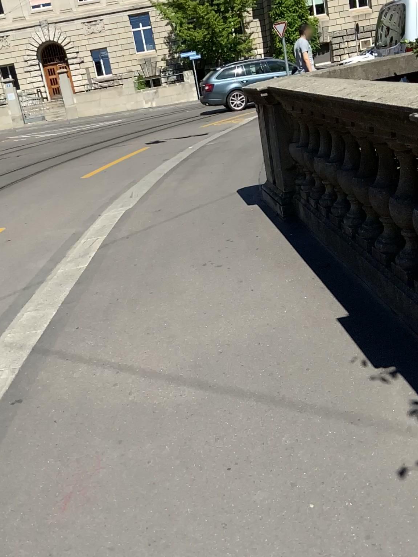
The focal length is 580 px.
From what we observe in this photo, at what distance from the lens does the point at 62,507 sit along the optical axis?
203 centimetres

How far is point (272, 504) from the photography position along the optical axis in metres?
1.84

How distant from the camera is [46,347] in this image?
3.26 m

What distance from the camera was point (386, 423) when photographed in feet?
6.87

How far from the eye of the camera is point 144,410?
249 centimetres

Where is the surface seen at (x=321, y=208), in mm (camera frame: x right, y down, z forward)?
(790, -490, 4052)

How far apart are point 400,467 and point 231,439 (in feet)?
2.01

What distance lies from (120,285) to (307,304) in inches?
55.8

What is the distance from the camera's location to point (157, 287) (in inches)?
150

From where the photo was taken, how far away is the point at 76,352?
3.13 meters

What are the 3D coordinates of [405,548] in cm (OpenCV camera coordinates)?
(53, 73, 160)

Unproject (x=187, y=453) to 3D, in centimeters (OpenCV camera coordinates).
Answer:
(-8, 65, 217)

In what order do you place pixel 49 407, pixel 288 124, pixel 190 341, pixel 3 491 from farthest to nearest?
pixel 288 124 → pixel 190 341 → pixel 49 407 → pixel 3 491

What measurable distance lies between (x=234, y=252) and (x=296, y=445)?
225 cm

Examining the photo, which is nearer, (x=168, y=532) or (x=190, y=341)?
(x=168, y=532)

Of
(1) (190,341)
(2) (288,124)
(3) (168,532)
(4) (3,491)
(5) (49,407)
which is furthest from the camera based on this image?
(2) (288,124)

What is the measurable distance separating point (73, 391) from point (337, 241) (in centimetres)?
190

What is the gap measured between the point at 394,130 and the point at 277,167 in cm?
255

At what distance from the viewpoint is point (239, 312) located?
3233 mm

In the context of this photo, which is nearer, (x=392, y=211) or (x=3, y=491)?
(x=3, y=491)

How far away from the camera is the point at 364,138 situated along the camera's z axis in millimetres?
2804

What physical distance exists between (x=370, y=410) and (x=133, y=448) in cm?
91
